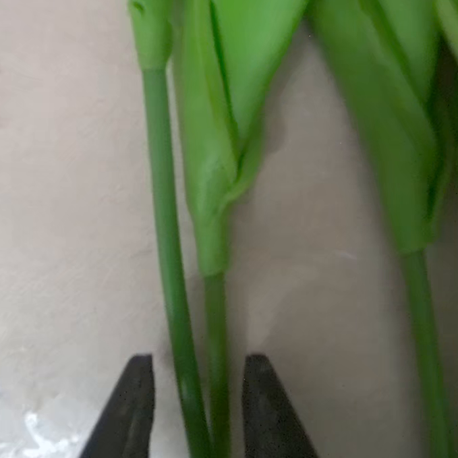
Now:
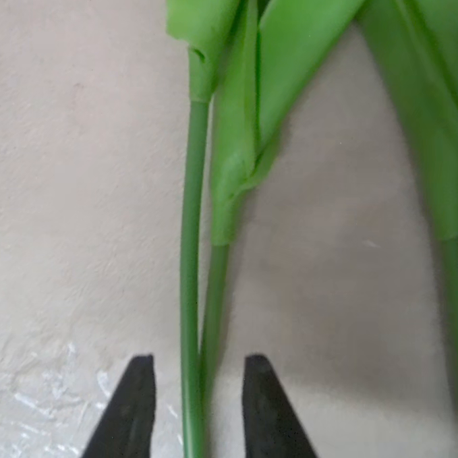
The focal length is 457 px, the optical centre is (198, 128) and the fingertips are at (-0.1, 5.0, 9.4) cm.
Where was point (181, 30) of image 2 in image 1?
out of view
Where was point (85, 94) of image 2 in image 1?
[2, 79]
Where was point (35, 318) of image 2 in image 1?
out of view
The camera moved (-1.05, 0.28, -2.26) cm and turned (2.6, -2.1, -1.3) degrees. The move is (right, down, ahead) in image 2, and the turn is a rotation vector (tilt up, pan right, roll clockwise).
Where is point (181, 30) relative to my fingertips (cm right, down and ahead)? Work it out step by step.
Match in image 1: out of view, so can't triangulate
Depth by eye: about 11.1 cm
Right of the camera: about -0.4 cm
Down from the camera: about -2.2 cm
Offset = (right, down, depth) - fingertips = (-0.4, -2.2, 11.1) - (-0.1, 5.0, 9.4) = (-0.3, -7.2, 1.7) cm
Between the fingers? no
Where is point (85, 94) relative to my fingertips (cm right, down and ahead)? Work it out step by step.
Match in image 1: (2, 79)
Lens distortion: small
Without the rotation = (2, 79) rotated by (-2.6, 2.1, 1.3) degrees = (23, 96)
Parallax in x = 23 - 85 = -62 px
Pixels from centre = 23 - 198 = -175 px
Depth = (focal length * move right - pixels from centre * move ahead) / parallax = (457 * (-1.05) - (-175) * (-2.26)) / (-62) = (-479.85 - 395.5) / (-62) = -875.35 / (-62) = 14.1 cm
Right of the camera = (x - centre x) * depth / focal length = (85 - 198) * 14.1 / 457 = -3.5 cm
Down from the camera = (y - centre y) * depth / focal length = (94 - 128) * 14.1 / 457 = -1.0 cm
Offset = (right, down, depth) - fingertips = (-3.5, -1.0, 14.1) - (-0.1, 5.0, 9.4) = (-3.4, -6.0, 4.7) cm
Between the fingers? no
